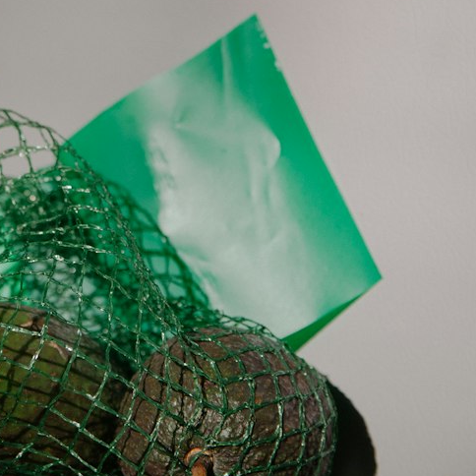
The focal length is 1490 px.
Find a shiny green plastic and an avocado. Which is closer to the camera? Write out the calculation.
Shiny green plastic: pixel (238, 187), depth ≈ 50.7 cm
Avocado: pixel (225, 434), depth ≈ 40.2 cm
Comparison: 40.2 < 50.7
Answer: avocado
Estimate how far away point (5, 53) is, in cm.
56.7
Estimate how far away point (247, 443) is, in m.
0.400
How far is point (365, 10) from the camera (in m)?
0.470
